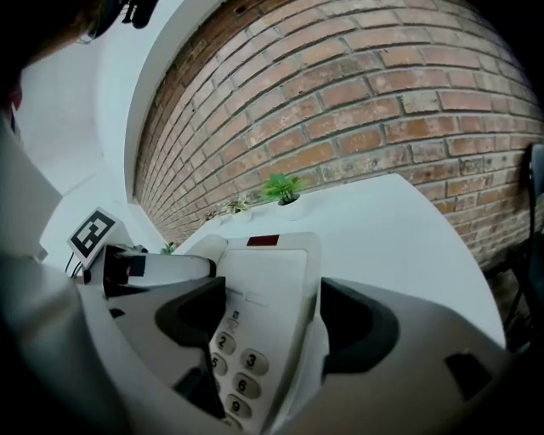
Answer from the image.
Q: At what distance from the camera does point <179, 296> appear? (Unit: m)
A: about 0.050m
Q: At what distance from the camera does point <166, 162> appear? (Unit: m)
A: about 0.570m
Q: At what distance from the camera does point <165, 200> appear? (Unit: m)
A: about 0.832m
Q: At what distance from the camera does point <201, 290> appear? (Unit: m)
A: about 0.061m
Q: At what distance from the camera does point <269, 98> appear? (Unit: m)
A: about 0.258m
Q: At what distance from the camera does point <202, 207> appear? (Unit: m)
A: about 0.639m
